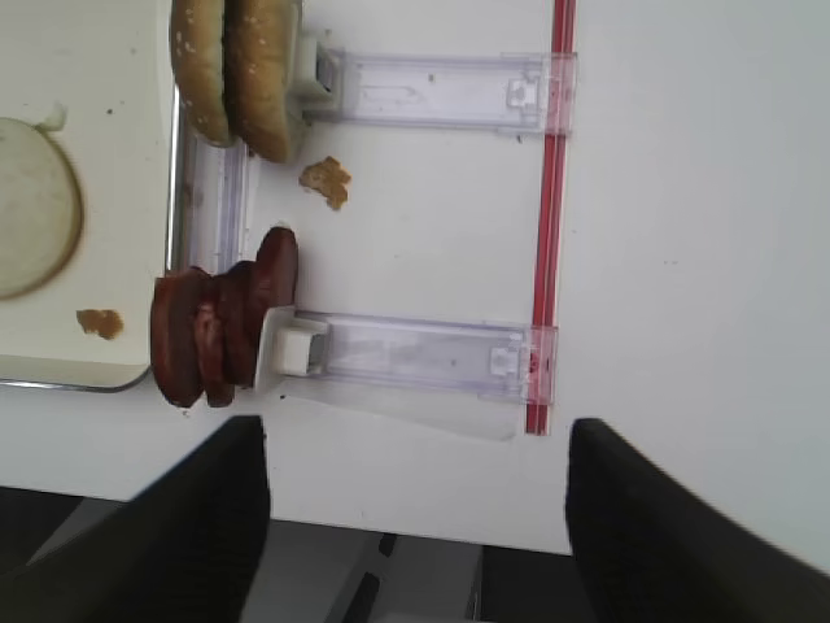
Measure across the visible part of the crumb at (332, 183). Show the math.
Actual span: about 2.3 cm
Endpoints: (309, 166), (346, 193)
Span in the image = sqrt((346 - 309)^2 + (193 - 166)^2) = 46 px
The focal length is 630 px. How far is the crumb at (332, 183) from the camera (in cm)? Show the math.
Distance from the camera = focal length * actual span / span in the image = 630 * 2.3 / 46 = 31.5 cm
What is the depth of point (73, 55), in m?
0.336
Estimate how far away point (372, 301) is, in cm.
32.1
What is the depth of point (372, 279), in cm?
32.1
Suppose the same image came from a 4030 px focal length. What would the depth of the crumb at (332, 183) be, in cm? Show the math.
Distance from the camera = focal length * actual span / span in the image = 4030 * 2.3 / 46 = 201.5 cm
